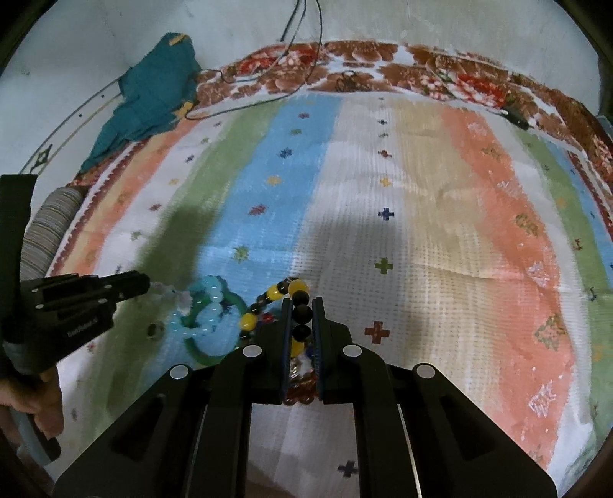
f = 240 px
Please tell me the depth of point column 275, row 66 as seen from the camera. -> 0.568 meters
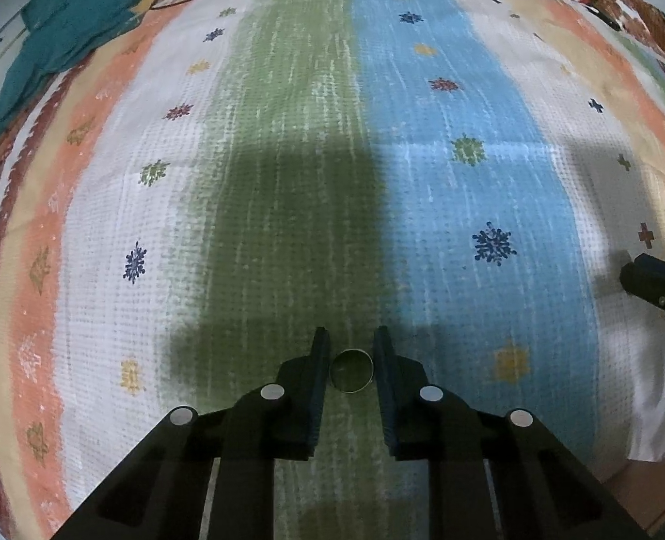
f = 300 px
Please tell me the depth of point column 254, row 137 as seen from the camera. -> 0.158 meters
